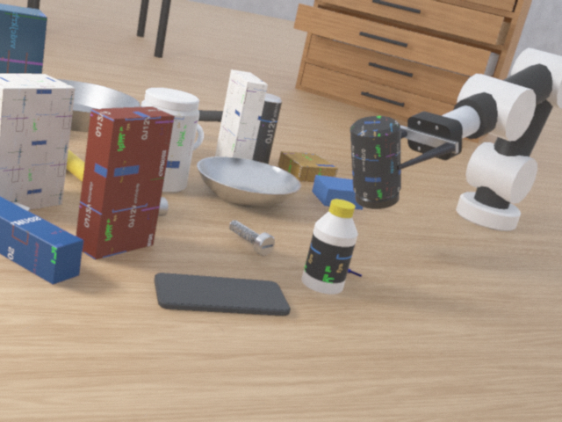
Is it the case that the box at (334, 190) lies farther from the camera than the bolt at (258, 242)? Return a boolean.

true

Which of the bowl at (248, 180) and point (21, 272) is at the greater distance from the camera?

the bowl at (248, 180)

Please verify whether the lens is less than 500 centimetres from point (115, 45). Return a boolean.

true

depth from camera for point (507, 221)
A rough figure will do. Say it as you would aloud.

one hundred twenty-three centimetres

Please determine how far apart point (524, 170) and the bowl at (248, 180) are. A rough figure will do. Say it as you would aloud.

forty-nine centimetres

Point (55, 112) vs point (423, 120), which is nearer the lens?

point (55, 112)

